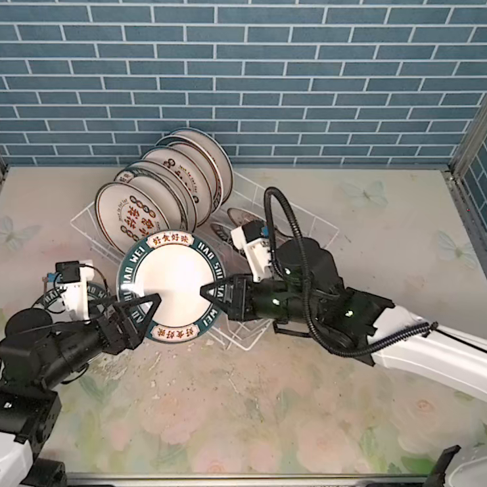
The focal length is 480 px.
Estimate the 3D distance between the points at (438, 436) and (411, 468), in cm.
9.0
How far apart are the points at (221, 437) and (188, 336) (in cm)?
21.1
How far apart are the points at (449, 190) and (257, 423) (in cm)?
77.0
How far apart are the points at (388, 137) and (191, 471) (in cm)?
87.3
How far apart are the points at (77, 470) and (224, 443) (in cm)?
24.5
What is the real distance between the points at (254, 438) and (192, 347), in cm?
19.4
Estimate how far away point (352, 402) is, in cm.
86.7
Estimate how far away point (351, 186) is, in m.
1.213
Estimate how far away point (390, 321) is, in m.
0.584
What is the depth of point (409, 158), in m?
1.270
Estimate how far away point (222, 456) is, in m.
0.809
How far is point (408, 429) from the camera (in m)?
0.843
